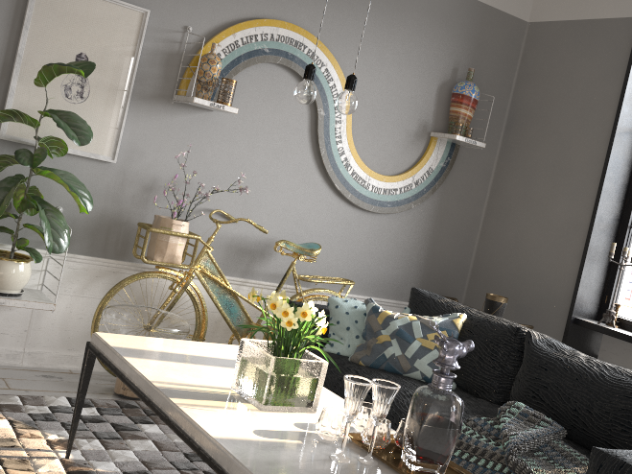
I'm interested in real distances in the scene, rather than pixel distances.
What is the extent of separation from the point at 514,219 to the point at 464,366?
1732mm

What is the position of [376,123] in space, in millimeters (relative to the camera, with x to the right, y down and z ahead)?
(374, -703, 5210)

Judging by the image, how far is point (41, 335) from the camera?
439 cm

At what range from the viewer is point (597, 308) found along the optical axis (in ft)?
16.7

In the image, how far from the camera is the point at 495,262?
18.5 ft

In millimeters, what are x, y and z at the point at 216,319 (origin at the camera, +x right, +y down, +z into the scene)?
(-565, 471, 4883)

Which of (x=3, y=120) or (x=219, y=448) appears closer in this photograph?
(x=219, y=448)

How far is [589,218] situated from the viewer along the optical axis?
502 cm

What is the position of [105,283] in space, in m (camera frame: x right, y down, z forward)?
(-1.10, 0.24, 4.51)

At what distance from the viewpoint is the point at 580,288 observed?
4972 mm

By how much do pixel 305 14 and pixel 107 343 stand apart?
251 centimetres

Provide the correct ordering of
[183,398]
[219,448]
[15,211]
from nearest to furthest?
[219,448], [183,398], [15,211]

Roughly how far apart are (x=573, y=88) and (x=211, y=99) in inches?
90.8

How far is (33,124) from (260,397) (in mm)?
2046

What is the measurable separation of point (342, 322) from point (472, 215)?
5.79 ft

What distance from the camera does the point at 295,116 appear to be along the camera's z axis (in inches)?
193

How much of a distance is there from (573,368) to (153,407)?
187 cm

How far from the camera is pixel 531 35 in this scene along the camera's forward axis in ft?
18.6

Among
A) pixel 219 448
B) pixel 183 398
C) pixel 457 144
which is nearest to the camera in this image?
pixel 219 448

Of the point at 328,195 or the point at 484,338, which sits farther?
the point at 328,195

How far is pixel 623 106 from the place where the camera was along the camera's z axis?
16.1ft

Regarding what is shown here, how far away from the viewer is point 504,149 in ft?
18.7

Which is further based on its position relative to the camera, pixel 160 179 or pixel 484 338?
pixel 160 179
